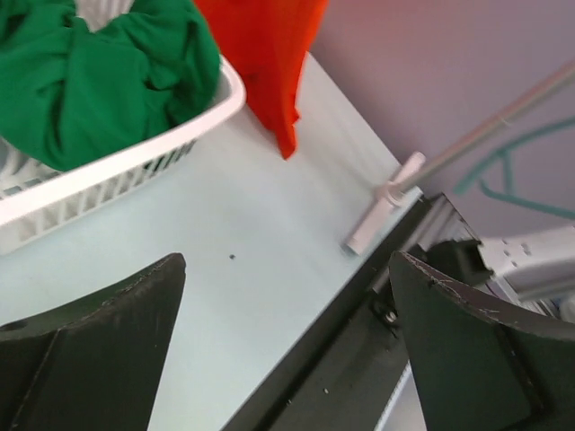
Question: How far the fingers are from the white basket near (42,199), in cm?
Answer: 20.9

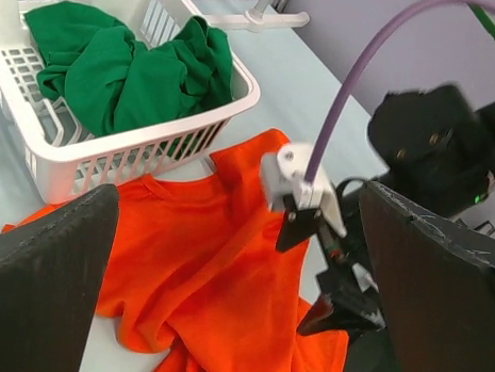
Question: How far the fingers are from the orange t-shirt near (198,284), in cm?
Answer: 34.1

